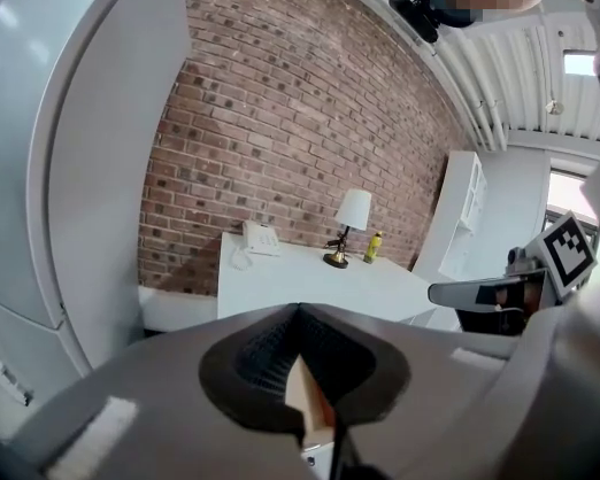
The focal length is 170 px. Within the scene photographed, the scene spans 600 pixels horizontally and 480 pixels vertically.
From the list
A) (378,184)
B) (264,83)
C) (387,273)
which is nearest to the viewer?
(264,83)

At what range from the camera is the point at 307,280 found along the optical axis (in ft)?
2.070

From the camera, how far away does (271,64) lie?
58.4 centimetres

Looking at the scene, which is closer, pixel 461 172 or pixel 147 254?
pixel 147 254

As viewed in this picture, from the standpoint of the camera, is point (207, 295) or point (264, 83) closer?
point (264, 83)

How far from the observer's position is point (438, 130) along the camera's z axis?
124.1 centimetres

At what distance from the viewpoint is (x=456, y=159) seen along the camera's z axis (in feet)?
4.261

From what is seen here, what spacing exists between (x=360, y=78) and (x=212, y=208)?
3.752ft

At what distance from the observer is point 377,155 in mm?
1021

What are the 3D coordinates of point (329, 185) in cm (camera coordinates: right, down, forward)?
(16.8, -31.2, 95.4)

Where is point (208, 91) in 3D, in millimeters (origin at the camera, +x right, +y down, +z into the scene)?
(-400, -629, 541)

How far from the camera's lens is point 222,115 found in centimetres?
60.8

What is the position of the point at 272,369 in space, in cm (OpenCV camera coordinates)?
(-1.5, 7.2, 8.6)

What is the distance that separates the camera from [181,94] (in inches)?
19.73

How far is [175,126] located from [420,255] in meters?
2.173

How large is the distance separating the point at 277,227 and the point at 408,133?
124.6 centimetres

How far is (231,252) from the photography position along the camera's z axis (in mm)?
644

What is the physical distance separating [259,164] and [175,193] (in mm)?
403

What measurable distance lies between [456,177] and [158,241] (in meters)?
2.406

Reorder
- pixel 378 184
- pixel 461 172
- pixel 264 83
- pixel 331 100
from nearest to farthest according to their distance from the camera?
pixel 264 83, pixel 331 100, pixel 378 184, pixel 461 172

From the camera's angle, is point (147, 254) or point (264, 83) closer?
point (264, 83)

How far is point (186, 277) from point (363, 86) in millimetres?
1505

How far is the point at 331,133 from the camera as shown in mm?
840
